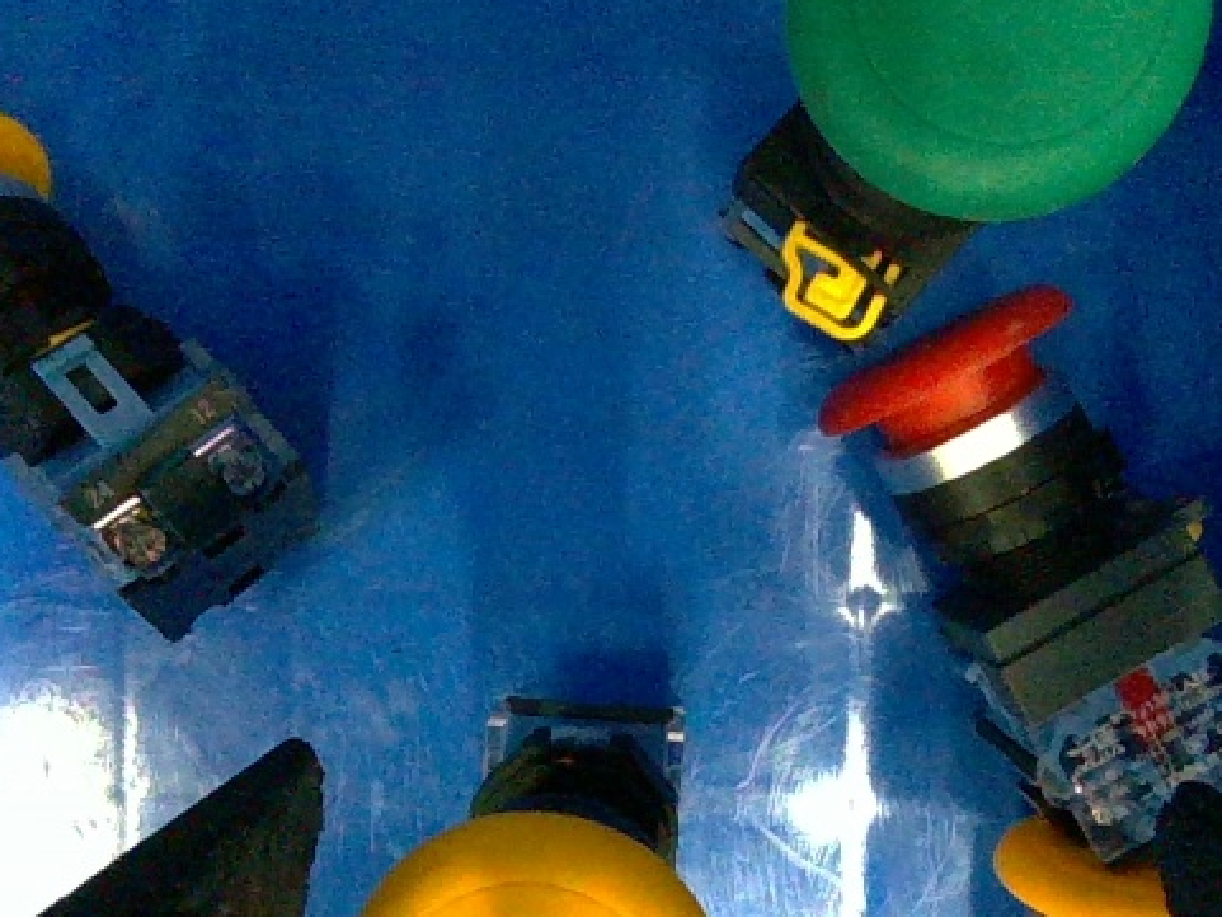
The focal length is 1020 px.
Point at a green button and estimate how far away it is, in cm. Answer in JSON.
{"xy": [992, 80], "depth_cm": 8.9}
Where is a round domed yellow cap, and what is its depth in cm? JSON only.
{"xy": [1106, 913], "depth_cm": 13.4}
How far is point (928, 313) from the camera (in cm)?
16.2
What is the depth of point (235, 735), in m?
0.169
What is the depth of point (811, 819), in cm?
16.6
